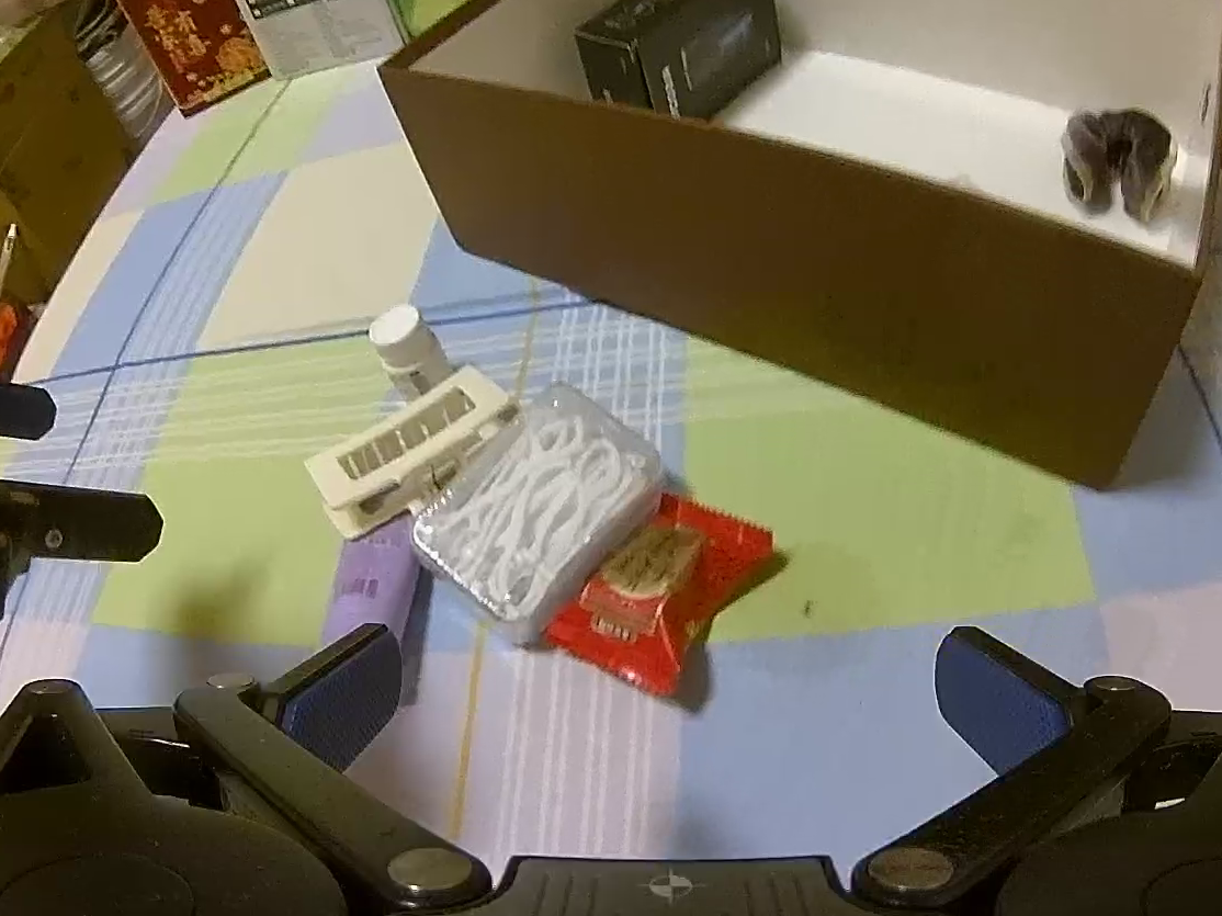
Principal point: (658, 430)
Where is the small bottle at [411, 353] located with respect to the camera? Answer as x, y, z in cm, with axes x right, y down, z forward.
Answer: (-11.0, -3.5, 33.6)
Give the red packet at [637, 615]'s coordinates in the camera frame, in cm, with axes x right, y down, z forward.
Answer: (-1.0, 5.7, 25.7)
